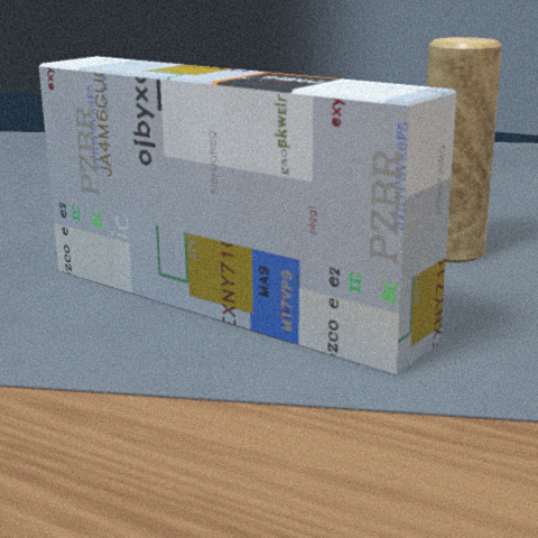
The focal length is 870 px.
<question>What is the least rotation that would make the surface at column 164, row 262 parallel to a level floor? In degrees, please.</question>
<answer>90</answer>
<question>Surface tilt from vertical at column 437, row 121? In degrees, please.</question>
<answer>0</answer>
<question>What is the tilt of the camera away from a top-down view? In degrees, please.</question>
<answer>70</answer>
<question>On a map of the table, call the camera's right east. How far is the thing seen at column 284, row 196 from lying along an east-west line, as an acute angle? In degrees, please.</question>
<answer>37</answer>
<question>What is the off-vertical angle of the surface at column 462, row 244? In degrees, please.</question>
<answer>0</answer>
